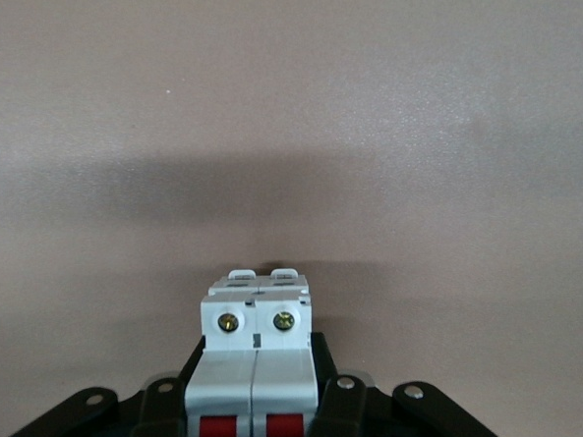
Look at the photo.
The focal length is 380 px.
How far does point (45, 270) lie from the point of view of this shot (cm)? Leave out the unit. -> 18.6
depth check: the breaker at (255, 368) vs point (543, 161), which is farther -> point (543, 161)
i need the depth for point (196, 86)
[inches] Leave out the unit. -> 6.6
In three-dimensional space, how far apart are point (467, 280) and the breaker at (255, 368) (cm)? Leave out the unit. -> 10.7
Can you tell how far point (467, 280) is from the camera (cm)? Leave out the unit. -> 17.2
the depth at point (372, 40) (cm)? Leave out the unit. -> 15.9
